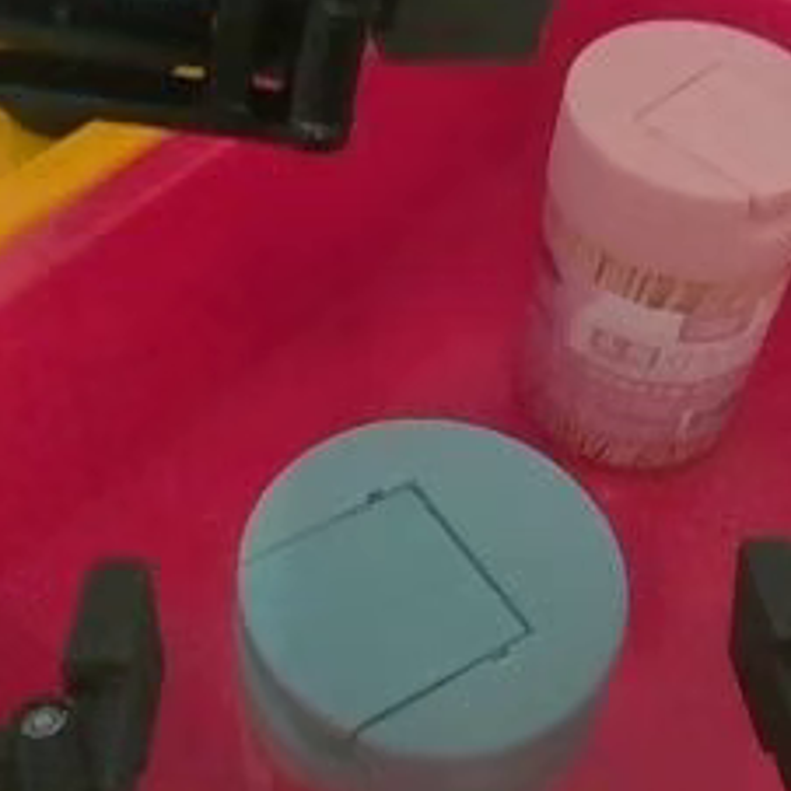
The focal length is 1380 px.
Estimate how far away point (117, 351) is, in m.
0.25
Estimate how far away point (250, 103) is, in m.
0.12
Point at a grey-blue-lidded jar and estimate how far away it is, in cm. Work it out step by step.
Pixel: (432, 617)
Endpoints: (243, 664), (624, 636)
Apparent span = √((624 - 243)² + (664 - 636)²) = 382 px
Actual span ≈ 4.7 cm
Distance = focal length · actual span / apparent span = 1380 · 4.7 / 382 = 17.0 cm
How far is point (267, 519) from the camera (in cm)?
17.6
